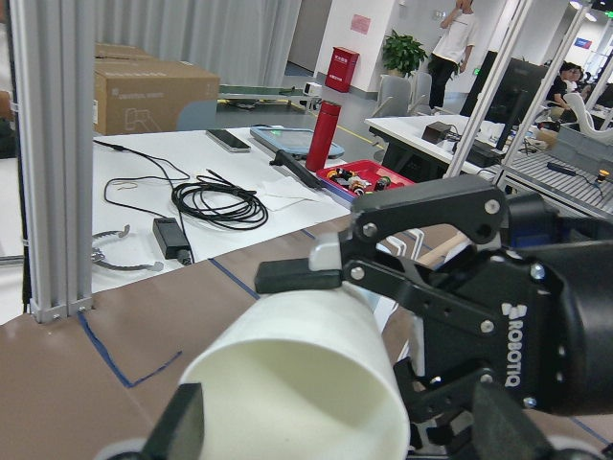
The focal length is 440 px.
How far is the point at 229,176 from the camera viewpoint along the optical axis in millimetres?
1244

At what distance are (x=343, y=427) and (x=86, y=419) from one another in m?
0.40

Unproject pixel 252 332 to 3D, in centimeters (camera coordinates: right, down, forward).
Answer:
(-1.9, 3.3, 14.8)

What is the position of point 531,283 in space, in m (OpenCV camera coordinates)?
(0.109, 0.025, 0.217)

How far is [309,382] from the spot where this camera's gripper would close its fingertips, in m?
0.01

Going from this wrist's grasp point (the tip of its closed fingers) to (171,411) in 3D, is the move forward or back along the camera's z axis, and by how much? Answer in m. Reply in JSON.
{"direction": "back", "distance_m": 0.036}

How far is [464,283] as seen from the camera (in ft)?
0.72

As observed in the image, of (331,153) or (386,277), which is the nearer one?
(386,277)

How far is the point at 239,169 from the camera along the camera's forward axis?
4.289ft

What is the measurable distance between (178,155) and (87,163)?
2.548 feet

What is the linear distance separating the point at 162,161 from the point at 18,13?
0.80 meters

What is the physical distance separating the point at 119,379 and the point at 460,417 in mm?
419

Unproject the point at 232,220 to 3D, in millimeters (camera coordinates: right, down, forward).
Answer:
(-179, -26, 1036)

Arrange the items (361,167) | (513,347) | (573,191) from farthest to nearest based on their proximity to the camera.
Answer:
(573,191), (361,167), (513,347)

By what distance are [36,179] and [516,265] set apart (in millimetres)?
484

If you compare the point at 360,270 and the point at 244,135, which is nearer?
the point at 360,270

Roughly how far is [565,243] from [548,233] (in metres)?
0.01

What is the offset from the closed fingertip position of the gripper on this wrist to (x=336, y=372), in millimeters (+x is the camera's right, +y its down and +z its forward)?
(-2, -6, 3)

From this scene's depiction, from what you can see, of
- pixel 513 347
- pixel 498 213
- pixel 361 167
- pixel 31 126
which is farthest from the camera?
pixel 361 167

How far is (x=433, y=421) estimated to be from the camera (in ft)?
0.76

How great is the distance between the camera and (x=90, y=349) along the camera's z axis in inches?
21.09

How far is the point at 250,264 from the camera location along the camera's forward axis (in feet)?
2.56

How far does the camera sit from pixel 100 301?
603 mm

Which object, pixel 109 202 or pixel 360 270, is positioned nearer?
pixel 360 270

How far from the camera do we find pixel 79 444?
43.8 cm

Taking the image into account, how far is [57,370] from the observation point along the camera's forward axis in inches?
19.69

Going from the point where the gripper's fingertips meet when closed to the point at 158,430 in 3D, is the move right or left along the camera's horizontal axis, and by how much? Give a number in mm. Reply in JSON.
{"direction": "left", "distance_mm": 51}
